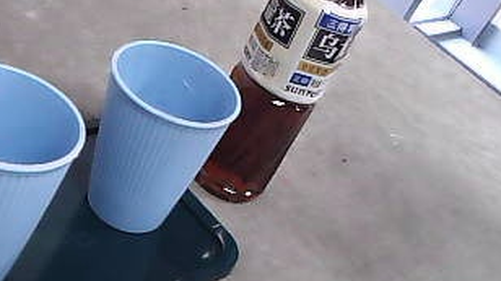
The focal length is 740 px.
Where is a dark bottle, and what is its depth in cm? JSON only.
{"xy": [313, 17], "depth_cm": 46.5}
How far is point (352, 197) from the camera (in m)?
0.65
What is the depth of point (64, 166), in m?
0.36
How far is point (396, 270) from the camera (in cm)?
59.4
